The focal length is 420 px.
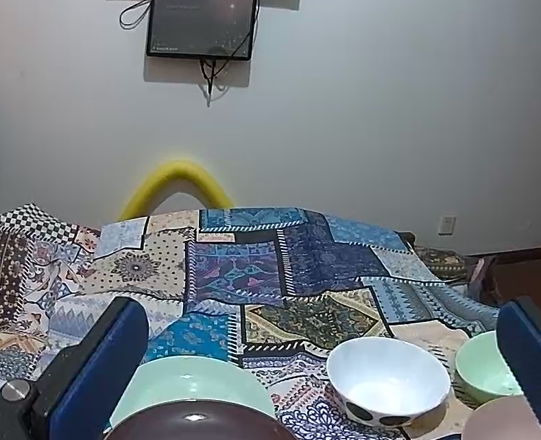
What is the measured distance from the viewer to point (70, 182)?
1.588 meters

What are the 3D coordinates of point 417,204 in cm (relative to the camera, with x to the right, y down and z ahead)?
(69.6, -6.6, 191.3)

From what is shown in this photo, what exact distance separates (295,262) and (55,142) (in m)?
1.191

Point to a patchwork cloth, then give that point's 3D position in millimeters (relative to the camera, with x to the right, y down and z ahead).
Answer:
[296, 279], at (49, 114, 813)

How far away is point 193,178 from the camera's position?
164.7cm

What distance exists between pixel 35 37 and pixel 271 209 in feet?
3.944

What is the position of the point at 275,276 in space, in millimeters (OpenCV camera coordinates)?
(10, 111, 821)

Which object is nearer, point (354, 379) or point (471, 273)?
point (354, 379)

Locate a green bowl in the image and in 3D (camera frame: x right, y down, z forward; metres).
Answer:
[483, 364], at (0.278, 0.200, 0.491)

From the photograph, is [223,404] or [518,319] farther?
[223,404]

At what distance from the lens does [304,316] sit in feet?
2.268

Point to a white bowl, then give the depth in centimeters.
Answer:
(387, 377), 49.1 centimeters

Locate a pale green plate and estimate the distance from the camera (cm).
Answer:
(192, 384), 48.9 cm

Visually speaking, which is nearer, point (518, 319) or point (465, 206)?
point (518, 319)

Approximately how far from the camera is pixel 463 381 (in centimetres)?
44.1

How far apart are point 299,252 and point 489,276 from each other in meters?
1.124

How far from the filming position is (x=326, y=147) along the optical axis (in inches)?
68.14

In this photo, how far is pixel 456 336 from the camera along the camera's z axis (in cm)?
56.7

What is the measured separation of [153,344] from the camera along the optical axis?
1.806 feet

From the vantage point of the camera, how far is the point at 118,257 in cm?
87.8

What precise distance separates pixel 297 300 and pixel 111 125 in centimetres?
116.0
